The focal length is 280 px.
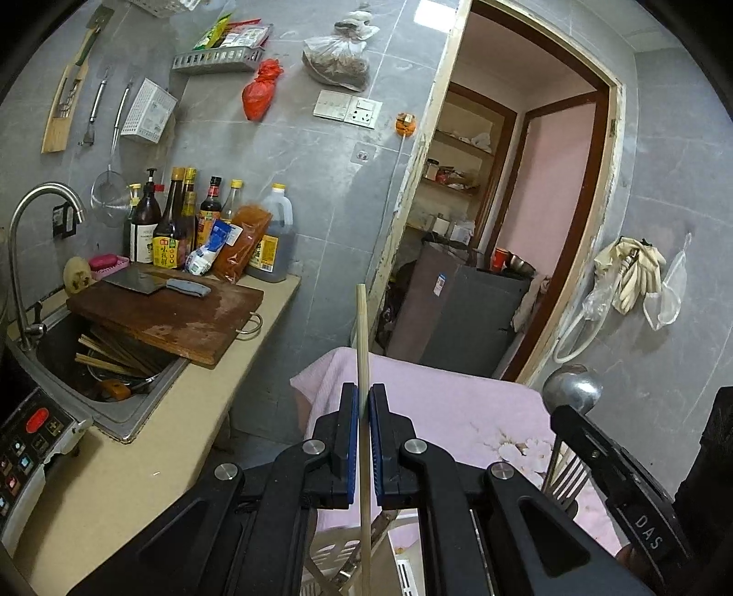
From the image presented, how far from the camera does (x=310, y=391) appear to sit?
48.9cm

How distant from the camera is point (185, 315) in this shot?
413mm

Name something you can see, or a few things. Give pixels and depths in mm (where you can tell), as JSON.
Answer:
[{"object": "cleaver", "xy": [137, 281], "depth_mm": 451}, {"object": "beige counter", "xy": [114, 481]}, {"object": "grey fridge", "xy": [467, 316], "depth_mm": 1262}, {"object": "fork", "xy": [566, 481]}, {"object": "spoon", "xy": [572, 390], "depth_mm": 131}, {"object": "sink", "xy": [114, 415]}]

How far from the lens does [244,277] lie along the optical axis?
0.693m

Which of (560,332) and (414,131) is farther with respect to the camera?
(560,332)

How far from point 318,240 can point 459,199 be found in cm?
164.8

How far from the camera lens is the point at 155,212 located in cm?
52.6

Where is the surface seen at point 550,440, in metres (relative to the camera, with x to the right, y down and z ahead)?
(0.370, 0.237, 0.426)

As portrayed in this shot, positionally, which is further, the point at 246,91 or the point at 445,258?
the point at 445,258

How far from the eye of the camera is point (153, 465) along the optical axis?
0.204 meters

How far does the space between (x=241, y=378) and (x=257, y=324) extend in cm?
15.0

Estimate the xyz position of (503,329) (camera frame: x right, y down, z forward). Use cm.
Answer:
(72.7, 5.1, 132.2)

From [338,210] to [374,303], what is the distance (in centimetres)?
29.6

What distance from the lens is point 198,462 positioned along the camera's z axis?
0.236 m

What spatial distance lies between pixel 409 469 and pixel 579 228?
1.167 metres

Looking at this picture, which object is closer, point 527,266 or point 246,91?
point 246,91

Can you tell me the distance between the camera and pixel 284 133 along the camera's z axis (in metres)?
0.622

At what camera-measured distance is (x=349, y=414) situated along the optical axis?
0.097 m
